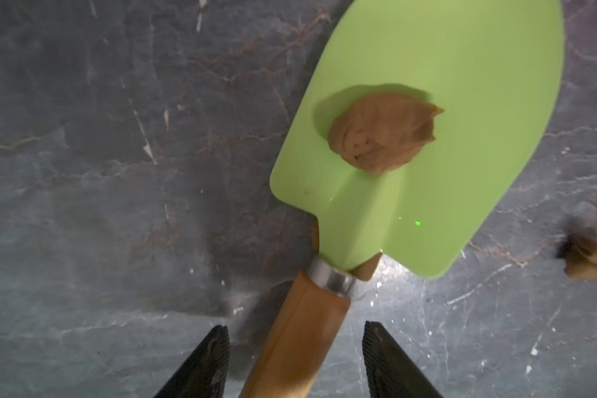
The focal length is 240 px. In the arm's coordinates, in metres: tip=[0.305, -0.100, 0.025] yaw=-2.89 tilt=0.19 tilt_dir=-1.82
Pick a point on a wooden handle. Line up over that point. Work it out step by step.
Wooden handle: pixel (299, 352)
Spot straight below the gripper: (296, 340)
Offset right in the image ≈ 0.000 m
Offset up in the image ≈ 0.006 m, ignoring height (the point only appears below the landing spot because of the viewpoint)
Image right, in the arm's axes = (cos(yaw), sin(yaw)) = (cos(-2.89), sin(-2.89)) = (-0.969, -0.249)
Image up, in the arm's axes = (-sin(yaw), cos(yaw)) = (0.249, -0.969)
Move = offset right * image right + offset up * image up = 0.000 * (-0.969, -0.249) + 0.006 * (0.249, -0.969) = (0.001, -0.006) m
Goal = tip + move = (0.305, -0.100) + (0.001, -0.006) = (0.306, -0.106) m
Distance to move = sqrt(0.001^2 + (-0.006)^2) = 0.006 m
Already lined up (within 0.02 m)? 0.006 < 0.02, so yes
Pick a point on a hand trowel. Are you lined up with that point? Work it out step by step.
Hand trowel: pixel (483, 122)
Spot straight below the gripper: (296, 340)
Offset right in the image ≈ 0.065 m
Offset up in the image ≈ 0.077 m
Image right, in the arm's axes = (cos(yaw), sin(yaw)) = (cos(-2.89), sin(-2.89)) = (-0.969, -0.249)
Image up, in the arm's axes = (-sin(yaw), cos(yaw)) = (0.249, -0.969)
Move = offset right * image right + offset up * image up = 0.065 * (-0.969, -0.249) + 0.077 * (0.249, -0.969) = (-0.044, -0.091) m
Goal = tip + move = (0.305, -0.100) + (-0.044, -0.091) = (0.261, -0.191) m
Distance to move = sqrt((-0.044)^2 + (-0.091)^2) = 0.101 m
Lined up (within 0.02 m)? 0.101 >= 0.02, so no
